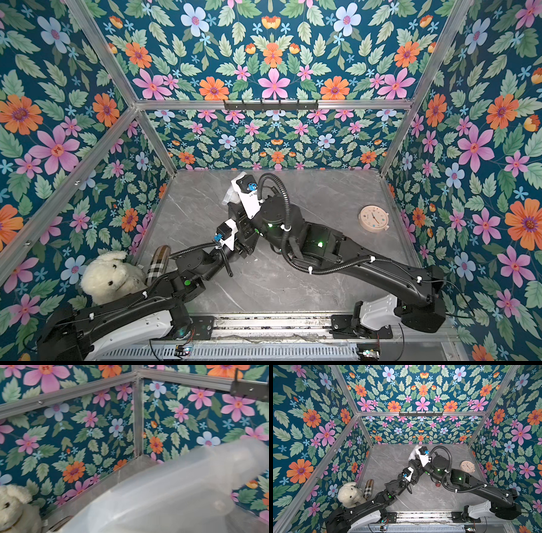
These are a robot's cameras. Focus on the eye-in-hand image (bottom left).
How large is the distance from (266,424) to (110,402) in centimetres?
53.4

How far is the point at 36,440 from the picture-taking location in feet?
1.786

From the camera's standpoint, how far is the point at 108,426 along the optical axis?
29.95 inches

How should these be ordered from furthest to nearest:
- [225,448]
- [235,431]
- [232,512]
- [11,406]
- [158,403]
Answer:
[158,403] > [232,512] > [235,431] > [11,406] > [225,448]

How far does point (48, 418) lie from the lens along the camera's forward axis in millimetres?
552

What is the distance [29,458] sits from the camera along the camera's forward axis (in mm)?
547

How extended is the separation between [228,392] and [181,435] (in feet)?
0.760

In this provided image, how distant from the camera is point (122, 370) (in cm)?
69.7

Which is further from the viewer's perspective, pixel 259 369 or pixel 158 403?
pixel 158 403

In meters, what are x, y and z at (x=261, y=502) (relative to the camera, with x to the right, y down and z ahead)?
(0.424, 0.168, 0.596)

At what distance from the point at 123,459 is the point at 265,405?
2.025 ft

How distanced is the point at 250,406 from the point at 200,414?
15.2cm

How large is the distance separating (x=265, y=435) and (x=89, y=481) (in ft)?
2.206

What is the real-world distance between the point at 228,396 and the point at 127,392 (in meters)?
0.399

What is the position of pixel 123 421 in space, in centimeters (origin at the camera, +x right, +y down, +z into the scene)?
(-5.3, -12.2, 82.1)

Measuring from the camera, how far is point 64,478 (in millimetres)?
676

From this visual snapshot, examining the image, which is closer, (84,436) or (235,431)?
(235,431)

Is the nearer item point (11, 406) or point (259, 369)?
point (11, 406)

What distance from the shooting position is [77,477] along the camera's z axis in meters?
0.724

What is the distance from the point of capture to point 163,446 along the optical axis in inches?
32.73

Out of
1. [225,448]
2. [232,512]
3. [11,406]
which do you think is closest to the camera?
[225,448]

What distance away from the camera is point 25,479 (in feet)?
1.836

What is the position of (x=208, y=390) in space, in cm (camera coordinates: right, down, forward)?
(24.4, -18.0, 59.0)
